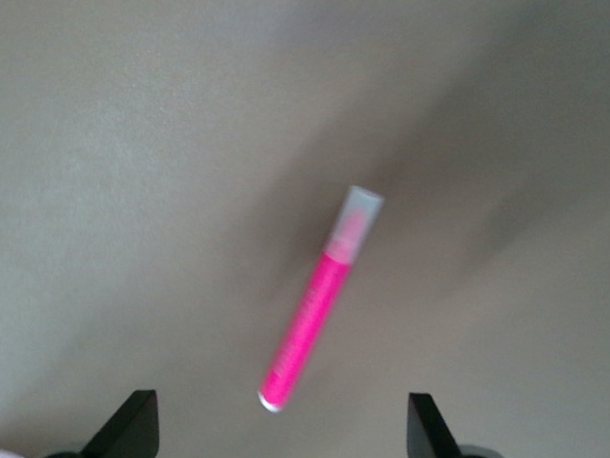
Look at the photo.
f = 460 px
Point (475,24) or point (559,445): which one is farther away from the camera? Answer: Point (559,445)
If I'm looking through this camera, how far away is point (15,178)? Measure in mm. Answer: 220 mm
Say the depth of point (303,192). Measure in mm. Answer: 220 mm
Give me the depth of point (443,62). Measure in mm. Answer: 199 mm
From this vantage point, how far off is point (411,127)? Measure in mm. Answer: 209 mm
Is point (258,53) less than 300 mm out from the lens? Answer: Yes
